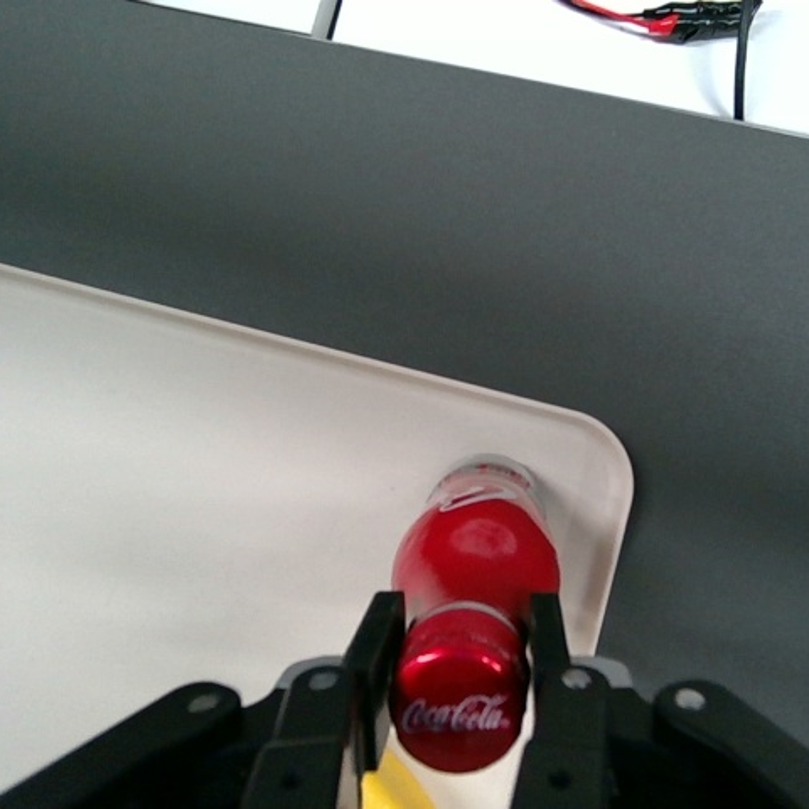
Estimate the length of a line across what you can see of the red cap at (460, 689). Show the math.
Real size: about 3.3 cm
Edges: (444, 771), (477, 604)
Size in pixels = sqrt((477 - 444)^2 + (771 - 604)^2) = 170 px
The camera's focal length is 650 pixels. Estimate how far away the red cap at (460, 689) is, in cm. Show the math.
Depth = focal length * real size / size in pixels = 650 * 3.3 / 170 = 12.6 cm
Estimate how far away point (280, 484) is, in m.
0.316
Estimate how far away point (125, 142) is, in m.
0.342
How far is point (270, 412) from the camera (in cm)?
32.1
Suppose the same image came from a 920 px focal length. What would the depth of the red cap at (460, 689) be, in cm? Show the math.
Depth = focal length * real size / size in pixels = 920 * 3.3 / 170 = 17.9 cm
